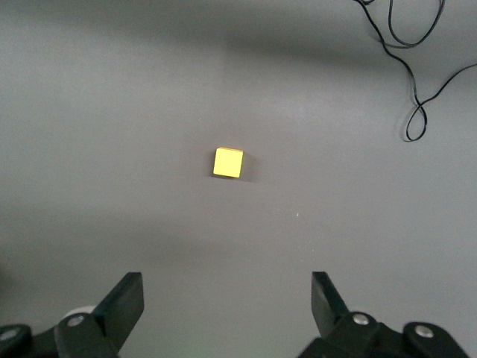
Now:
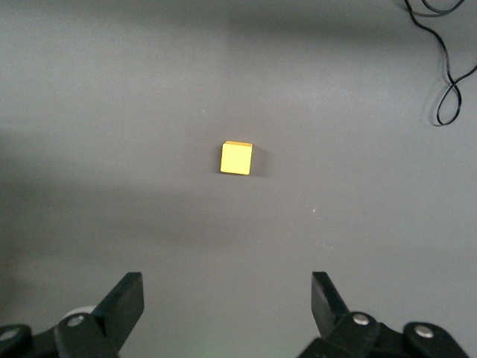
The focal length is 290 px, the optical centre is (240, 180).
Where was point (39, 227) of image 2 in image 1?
[35, 223]
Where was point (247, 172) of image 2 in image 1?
[237, 175]
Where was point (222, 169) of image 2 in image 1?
[215, 172]
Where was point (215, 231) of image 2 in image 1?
[205, 231]
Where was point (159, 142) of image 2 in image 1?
[158, 145]
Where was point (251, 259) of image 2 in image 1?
[238, 259]
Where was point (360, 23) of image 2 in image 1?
[340, 50]
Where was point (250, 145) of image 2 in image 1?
[241, 151]
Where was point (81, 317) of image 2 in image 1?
on the gripper
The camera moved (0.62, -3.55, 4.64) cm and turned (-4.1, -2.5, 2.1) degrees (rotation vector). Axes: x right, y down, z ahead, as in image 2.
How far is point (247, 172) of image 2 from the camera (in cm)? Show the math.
Same point in image 1: (237, 175)
Lens distortion: small
Without the rotation = (237, 175) rotated by (4.1, 2.5, -2.1) degrees = (249, 154)
Disparity in y = 154 - 172 = -18 px
Pixels from centre = 154 - 180 = -26 px
Depth = (focal length * move down - pixels from centre * move ahead) / disparity = (290 * (-3.55) - (-26) * 4.64) / (-18) = (-1029.5 - (-120.64)) / (-18) = -908.86 / (-18) = 50.5 cm
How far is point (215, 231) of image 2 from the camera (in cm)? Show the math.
Same point in image 1: (205, 231)
Lens distortion: small
Without the rotation = (205, 231) rotated by (4.1, 2.5, -2.1) degrees = (220, 211)
Disparity in y = 211 - 231 = -20 px
Pixels from centre = 211 - 180 = 31 px
Depth = (focal length * move down - pixels from centre * move ahead) / disparity = (290 * (-3.55) - 31 * 4.64) / (-20) = (-1029.5 - 143.84) / (-20) = -1173.34 / (-20) = 58.7 cm
